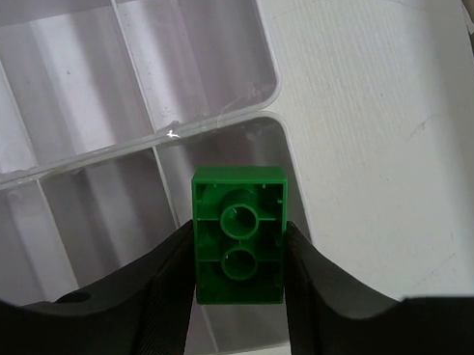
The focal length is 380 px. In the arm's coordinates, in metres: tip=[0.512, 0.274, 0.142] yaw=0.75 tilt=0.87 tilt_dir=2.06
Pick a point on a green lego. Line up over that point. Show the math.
Green lego: pixel (240, 240)
Going straight down, the gripper lands at: (240, 230)
Offset right in the picture ≈ -0.004 m
Offset up in the picture ≈ 0.000 m
Picture right, in the arm's axes = (cos(yaw), sin(yaw)) = (cos(0.75), sin(0.75)) = (0.732, 0.682)
Picture up, in the arm's axes = (-sin(yaw), cos(yaw)) = (-0.682, 0.732)
Move = offset right * picture right + offset up * picture up = -0.004 * (0.732, 0.682) + 0.000 * (-0.682, 0.732) = (-0.003, -0.003) m
Goal = tip + move = (0.512, 0.274) + (-0.003, -0.003) = (0.509, 0.271) m
Length of the move = sqrt((-0.003)^2 + (-0.003)^2) = 0.004 m
Lined up already (within 0.02 m)? 0.004 < 0.02, so yes
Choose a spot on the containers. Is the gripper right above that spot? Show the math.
Containers: pixel (92, 158)
Going straight down, the gripper lands at: (240, 230)
Offset right in the picture ≈ -0.056 m
Offset up in the picture ≈ 0.028 m
Picture right, in the arm's axes = (cos(yaw), sin(yaw)) = (cos(0.75), sin(0.75)) = (0.732, 0.682)
Picture up, in the arm's axes = (-sin(yaw), cos(yaw)) = (-0.682, 0.732)
Move = offset right * picture right + offset up * picture up = -0.056 * (0.732, 0.682) + 0.028 * (-0.682, 0.732) = (-0.060, -0.018) m
Goal = tip + move = (0.512, 0.274) + (-0.060, -0.018) = (0.452, 0.256) m
Length of the move = sqrt((-0.060)^2 + (-0.018)^2) = 0.063 m
Lined up (within 0.02 m)? 0.063 >= 0.02, so no
